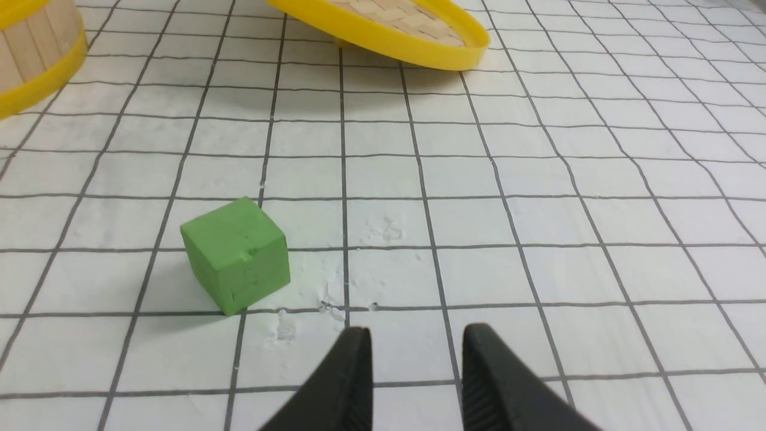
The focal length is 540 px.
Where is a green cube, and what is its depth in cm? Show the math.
Location: (235, 243)
Opposite edges: (216, 209), (261, 298)
Size in pixels = √((261 − 216)² + (298 − 209)²) = 100 px
Actual size ≈ 4.6 cm
Depth = focal length × actual size / size in pixels = 540 × 4.6 / 100 = 24.8 cm
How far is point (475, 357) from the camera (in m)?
0.101
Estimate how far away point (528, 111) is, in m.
0.403
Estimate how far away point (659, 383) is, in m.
0.245
